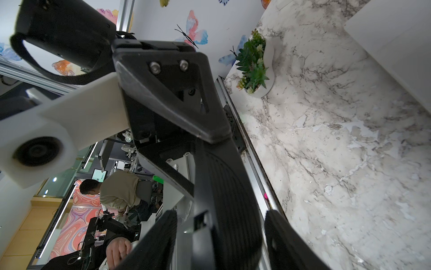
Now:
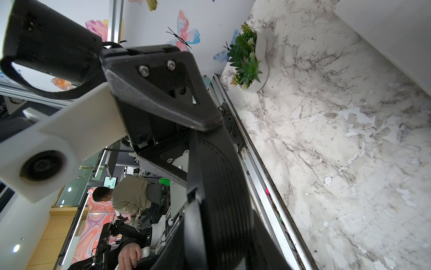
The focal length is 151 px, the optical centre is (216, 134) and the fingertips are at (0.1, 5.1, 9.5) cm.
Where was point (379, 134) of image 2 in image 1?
[381, 148]
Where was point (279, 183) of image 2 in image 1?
[278, 189]
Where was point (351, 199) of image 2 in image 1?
[350, 209]
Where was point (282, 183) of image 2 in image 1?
[282, 189]
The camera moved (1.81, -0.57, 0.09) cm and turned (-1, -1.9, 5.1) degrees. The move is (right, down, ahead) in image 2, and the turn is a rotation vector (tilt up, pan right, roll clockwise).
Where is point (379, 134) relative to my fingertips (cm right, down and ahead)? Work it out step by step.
In image 1: (381, 148)
Lens distortion: small
With the camera's turn undone = (381, 148) rotated by (1, 1.9, -5.1) degrees = (393, 130)
Shift in x = 393 − 379 = 14 px
Pixels from centre = 393 − 216 = 177 px
Depth = (focal length × move right − pixels from centre × move ahead) ÷ shift = (151 × 1.81 − 177 × 0.09) ÷ 14 = (273.31 − 15.93) ÷ 14 = 257.38 ÷ 14 = 18.4 cm
Right of the camera = (x − centre x) × depth ÷ focal length = (379 − 216) × 18.4 ÷ 151 = 19.9 cm
Down from the camera = (y − centre y) × depth ÷ focal length = (134 − 134) × 18.4 ÷ 151 = 0.0 cm
Offset = (right, down, depth) − fingertips = (19.9, 0.0, 18.4) − (0.1, 5.1, 9.5) = (19.8, -5.1, 8.9) cm
Would closing now pinch that exact spot? no
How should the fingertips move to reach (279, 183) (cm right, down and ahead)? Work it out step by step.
In image 1: (278, 189)
Lens distortion: small
With the camera's turn undone = (278, 189) rotated by (1, 1.9, -5.1) degrees = (288, 181)
Shift in x = 288 − 279 = 9 px, too small to triangulate
Depth by eye ≈ 29.6 cm
Right of the camera ≈ 12.3 cm
Down from the camera ≈ 9.1 cm
Offset = (right, down, depth) − fingertips = (12.3, 9.1, 29.6) − (0.1, 5.1, 9.5) = (12.2, 4.0, 20.1) cm
Would closing now pinch that exact spot? no
